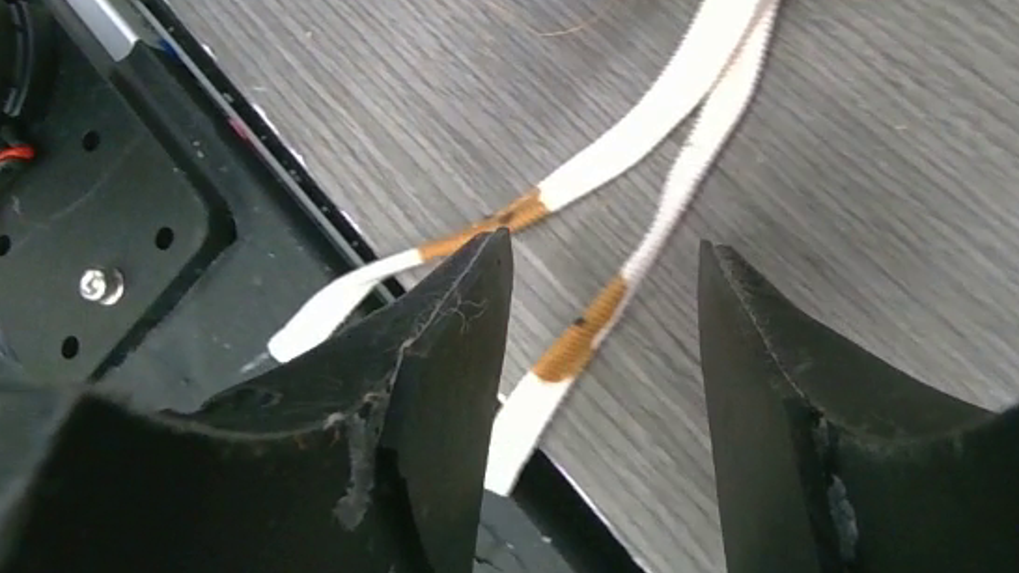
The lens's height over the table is 182 mm.
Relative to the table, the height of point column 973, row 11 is 0 mm.
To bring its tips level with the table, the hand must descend 39 mm.
